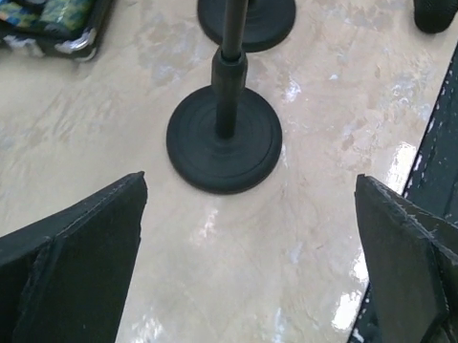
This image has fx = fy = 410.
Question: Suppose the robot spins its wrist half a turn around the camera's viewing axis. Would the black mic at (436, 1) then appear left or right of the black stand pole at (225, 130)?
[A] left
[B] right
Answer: A

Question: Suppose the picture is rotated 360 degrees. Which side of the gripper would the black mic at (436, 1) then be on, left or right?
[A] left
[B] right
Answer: B

